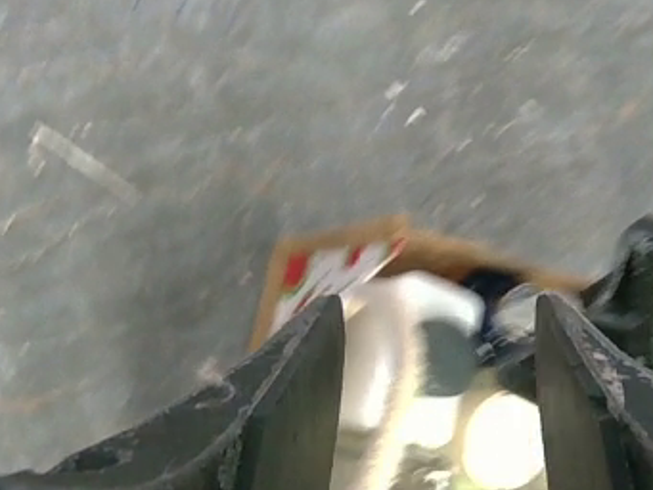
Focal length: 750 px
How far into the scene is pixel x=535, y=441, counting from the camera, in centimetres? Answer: about 36.4 centimetres
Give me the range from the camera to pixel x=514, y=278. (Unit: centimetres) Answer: about 39.5 centimetres
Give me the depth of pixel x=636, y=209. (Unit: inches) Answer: about 24.9 inches
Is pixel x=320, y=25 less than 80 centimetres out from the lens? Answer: yes
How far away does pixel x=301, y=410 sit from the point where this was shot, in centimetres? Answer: about 10.6 centimetres
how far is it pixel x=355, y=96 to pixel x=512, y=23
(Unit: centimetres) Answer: about 17.1 centimetres
